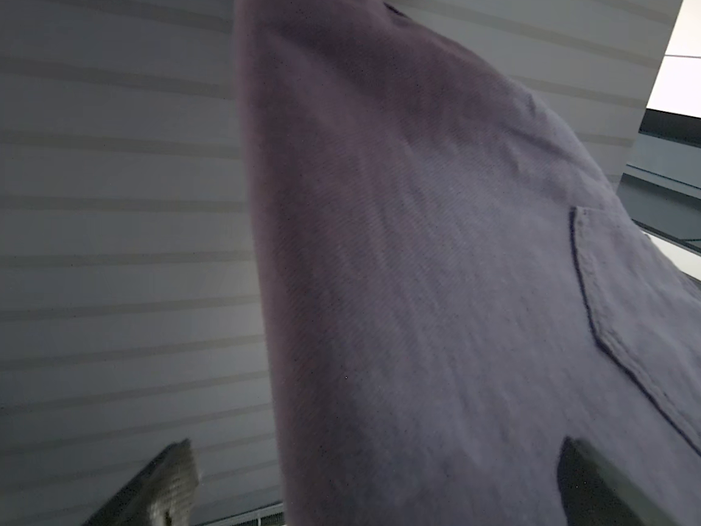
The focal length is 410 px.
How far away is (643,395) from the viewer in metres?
0.159

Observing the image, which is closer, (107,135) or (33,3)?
(33,3)

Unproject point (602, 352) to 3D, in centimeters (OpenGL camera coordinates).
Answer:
(10.3, -3.4, -16.3)

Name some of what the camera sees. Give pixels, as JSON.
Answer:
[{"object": "cloth", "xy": [455, 308]}]

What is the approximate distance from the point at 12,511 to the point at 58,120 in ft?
1.500

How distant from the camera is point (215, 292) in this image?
500 mm

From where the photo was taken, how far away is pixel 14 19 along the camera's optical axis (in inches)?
13.18

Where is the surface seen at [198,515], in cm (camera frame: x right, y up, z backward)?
(-22.3, -35.0, -65.7)

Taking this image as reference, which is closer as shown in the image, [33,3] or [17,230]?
[33,3]

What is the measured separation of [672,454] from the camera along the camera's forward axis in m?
0.150

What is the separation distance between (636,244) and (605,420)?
0.105 meters

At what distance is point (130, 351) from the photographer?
49.9cm

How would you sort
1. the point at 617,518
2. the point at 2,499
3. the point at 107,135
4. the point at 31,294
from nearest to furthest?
the point at 617,518, the point at 107,135, the point at 31,294, the point at 2,499

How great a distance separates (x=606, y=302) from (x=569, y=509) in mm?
112

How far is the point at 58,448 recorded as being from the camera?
526 millimetres

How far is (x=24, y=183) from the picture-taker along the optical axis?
1.277ft

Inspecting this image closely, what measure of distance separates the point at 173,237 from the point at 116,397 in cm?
20.7

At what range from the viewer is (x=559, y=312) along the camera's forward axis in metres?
0.163
